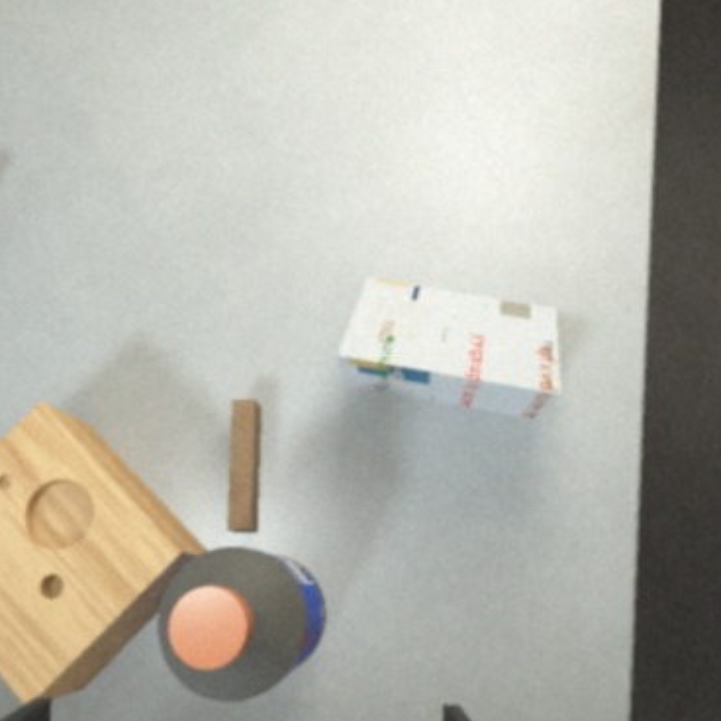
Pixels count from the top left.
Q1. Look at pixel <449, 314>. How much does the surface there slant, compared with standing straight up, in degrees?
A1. 47

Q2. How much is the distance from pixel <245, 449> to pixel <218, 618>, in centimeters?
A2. 14

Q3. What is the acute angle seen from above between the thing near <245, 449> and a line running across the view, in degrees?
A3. 90

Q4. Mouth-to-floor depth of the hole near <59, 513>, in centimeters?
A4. 1

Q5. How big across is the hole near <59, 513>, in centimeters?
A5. 3

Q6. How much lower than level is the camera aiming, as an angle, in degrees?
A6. 74

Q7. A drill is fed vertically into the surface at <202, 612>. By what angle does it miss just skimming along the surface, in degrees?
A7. 90

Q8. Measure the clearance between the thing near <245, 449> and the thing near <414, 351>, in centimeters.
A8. 5

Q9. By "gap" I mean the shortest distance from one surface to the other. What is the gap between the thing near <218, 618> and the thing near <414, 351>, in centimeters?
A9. 10

